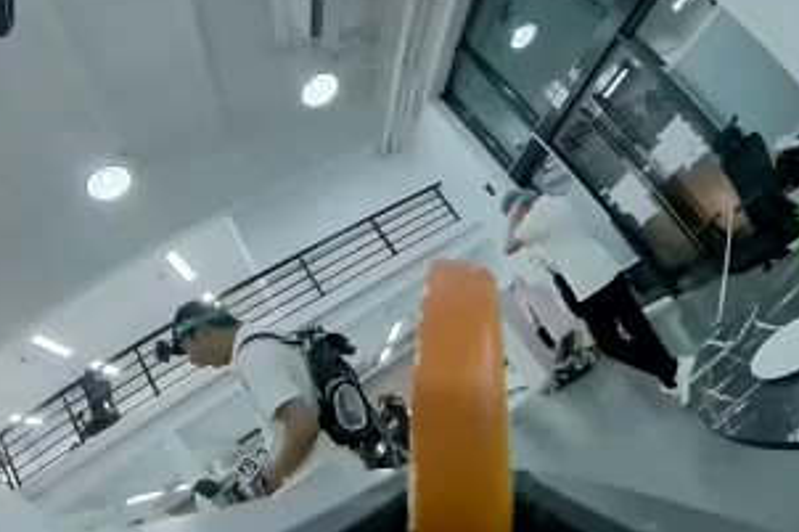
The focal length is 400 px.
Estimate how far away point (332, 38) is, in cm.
448.8
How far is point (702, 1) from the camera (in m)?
2.688
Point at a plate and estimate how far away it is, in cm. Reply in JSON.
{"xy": [797, 345], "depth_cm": 50.1}
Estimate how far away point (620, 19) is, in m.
3.311
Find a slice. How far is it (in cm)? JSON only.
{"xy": [459, 445], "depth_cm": 8.5}
